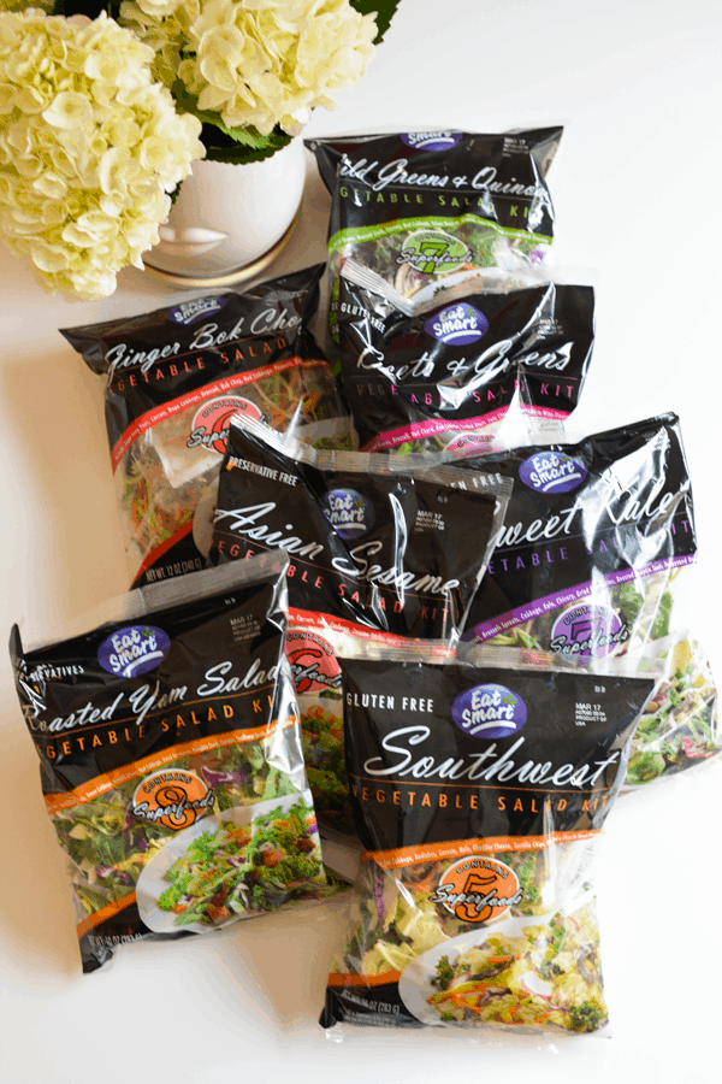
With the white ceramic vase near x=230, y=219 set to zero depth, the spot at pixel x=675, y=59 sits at 21.4 centimetres.
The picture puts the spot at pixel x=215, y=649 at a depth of 83.0 centimetres.
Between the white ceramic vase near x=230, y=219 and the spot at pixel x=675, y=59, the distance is 48.5 centimetres.
